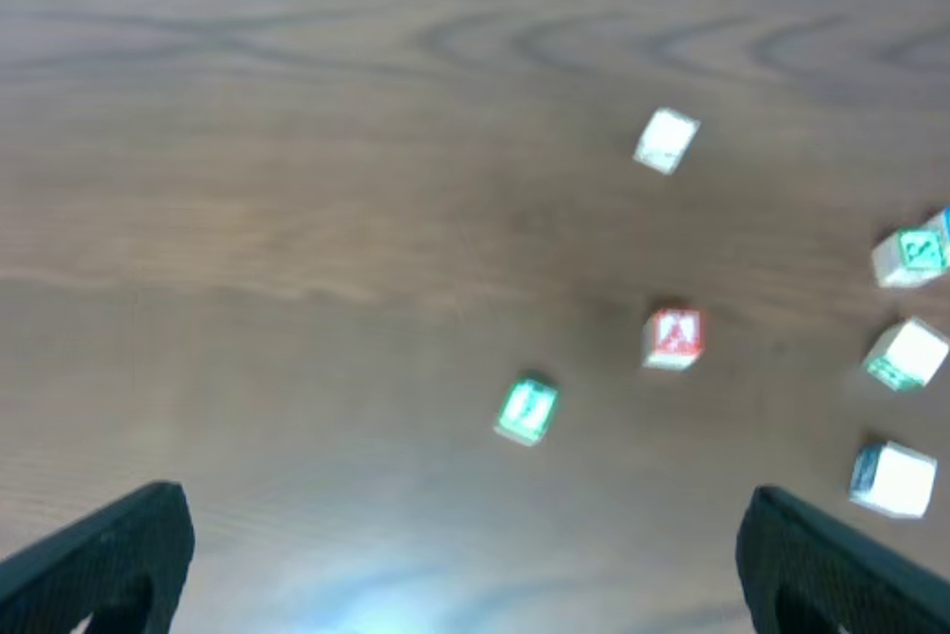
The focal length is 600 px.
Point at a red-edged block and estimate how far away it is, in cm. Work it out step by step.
Position in the image: (672, 330)
Edges: (645, 340), (702, 340)
Size in pixels = 702 - 645 = 57 px
Physical size ~ 3.7 cm
Distance = focal length * physical size / size in pixels = 600 * 3.7 / 57 = 38.9 cm
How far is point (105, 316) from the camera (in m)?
0.473
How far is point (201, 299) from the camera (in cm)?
47.2
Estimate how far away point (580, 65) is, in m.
0.522
